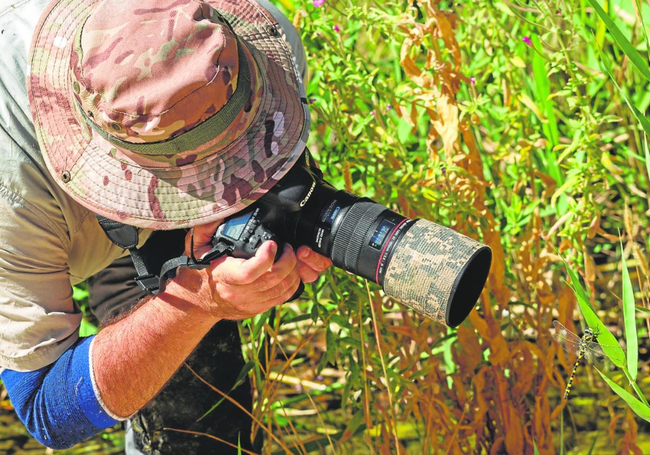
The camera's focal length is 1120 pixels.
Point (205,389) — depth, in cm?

Looks like 146.7 centimeters.

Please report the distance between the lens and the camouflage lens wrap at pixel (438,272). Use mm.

Depth: 1117 millimeters.

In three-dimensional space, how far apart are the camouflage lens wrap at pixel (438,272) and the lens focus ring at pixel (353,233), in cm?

I get 10.4 centimeters.

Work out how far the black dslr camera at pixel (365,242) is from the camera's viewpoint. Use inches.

45.7 inches, roughly.

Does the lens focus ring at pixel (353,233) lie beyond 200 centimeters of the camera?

No.

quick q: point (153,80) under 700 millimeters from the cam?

No.

